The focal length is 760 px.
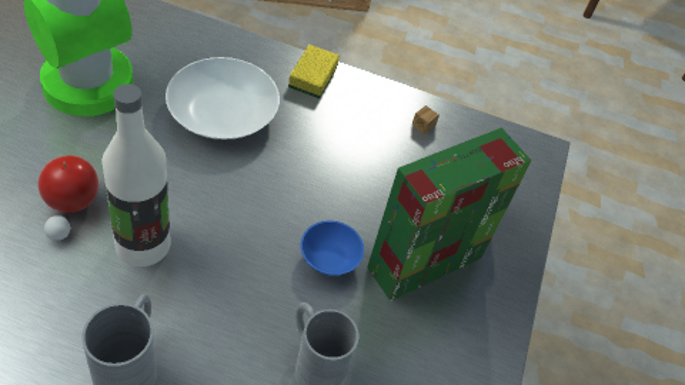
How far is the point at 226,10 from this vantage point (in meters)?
2.324

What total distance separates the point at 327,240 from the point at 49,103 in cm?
50.0

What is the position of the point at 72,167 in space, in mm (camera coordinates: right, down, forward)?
(-373, -35, 1045)

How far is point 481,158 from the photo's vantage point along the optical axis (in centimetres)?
95.2

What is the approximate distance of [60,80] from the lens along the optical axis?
119.3 cm

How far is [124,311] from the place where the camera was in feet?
2.966

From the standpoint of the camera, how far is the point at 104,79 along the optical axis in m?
1.197

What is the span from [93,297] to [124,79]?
1.241ft

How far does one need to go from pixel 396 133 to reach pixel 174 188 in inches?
14.85

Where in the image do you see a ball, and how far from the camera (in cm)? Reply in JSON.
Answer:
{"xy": [57, 228], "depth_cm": 103.5}

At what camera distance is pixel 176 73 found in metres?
1.236

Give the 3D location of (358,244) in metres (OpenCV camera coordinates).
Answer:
(0.023, 0.074, 1.098)

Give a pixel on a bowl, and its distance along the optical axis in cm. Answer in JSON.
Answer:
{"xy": [223, 97], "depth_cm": 126.2}

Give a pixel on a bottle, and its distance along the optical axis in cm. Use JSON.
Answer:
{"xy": [136, 184], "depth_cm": 90.9}

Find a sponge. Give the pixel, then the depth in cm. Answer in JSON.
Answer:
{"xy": [313, 72], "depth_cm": 129.3}

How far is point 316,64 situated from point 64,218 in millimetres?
495

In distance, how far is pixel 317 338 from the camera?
3.209 feet

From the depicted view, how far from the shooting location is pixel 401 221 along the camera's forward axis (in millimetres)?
965
